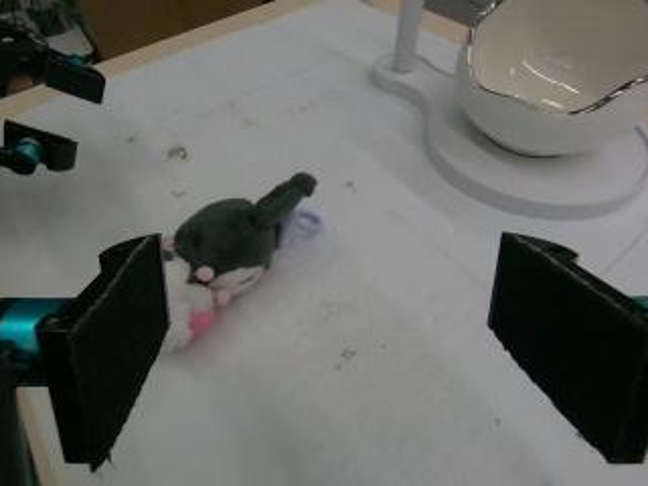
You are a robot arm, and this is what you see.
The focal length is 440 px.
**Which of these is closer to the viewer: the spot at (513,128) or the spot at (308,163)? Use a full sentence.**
Checking the spot at (513,128) against the spot at (308,163), the one with less depth is the spot at (513,128).

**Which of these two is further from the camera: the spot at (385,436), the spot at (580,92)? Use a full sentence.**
Checking the spot at (385,436) against the spot at (580,92), the farther from the camera turns out to be the spot at (580,92).

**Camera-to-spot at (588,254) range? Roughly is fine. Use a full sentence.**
In this image, the depth of the spot at (588,254) is roughly 30 cm.

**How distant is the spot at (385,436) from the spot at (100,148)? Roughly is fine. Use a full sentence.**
From the spot at (100,148) to the spot at (385,436) it is 34 cm.

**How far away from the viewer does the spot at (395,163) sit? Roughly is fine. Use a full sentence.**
The distance between the lens and the spot at (395,163) is 37 cm.

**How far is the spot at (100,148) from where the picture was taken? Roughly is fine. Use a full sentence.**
From where the picture was taken, the spot at (100,148) is about 39 cm away.

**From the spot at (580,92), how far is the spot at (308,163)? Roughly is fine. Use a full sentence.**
Measured point to point, the spot at (580,92) and the spot at (308,163) are 22 cm apart.

